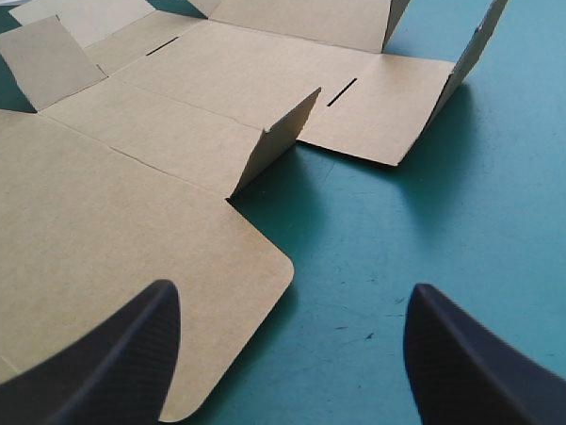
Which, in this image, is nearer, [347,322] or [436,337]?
[436,337]

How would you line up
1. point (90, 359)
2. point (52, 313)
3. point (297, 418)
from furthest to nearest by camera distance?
point (52, 313)
point (297, 418)
point (90, 359)

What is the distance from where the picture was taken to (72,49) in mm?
540

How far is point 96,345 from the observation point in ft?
0.286

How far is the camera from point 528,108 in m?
0.433

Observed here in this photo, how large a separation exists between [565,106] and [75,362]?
47.5cm

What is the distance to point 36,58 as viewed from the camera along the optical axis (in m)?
0.518

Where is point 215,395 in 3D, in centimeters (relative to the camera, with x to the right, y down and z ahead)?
(-3.9, 10.5, 27.6)

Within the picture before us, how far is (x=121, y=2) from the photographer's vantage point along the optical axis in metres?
0.664

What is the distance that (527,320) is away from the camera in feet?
0.942

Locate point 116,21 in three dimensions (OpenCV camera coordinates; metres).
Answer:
(-0.235, -0.269, 0.651)

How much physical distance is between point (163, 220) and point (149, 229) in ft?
0.042

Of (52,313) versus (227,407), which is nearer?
(227,407)

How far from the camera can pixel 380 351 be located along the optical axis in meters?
0.283

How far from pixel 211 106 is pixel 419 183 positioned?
0.235m

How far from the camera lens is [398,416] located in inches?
10.14

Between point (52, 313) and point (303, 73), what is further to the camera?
point (303, 73)

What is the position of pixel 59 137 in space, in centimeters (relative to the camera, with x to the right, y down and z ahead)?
(-22.6, -7.7, 47.4)

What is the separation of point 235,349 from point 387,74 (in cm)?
34.2

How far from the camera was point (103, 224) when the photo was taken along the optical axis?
381 millimetres

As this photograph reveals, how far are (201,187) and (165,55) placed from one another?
0.266 metres

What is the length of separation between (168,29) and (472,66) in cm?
40.2

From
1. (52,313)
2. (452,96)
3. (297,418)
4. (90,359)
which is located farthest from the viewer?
(452,96)
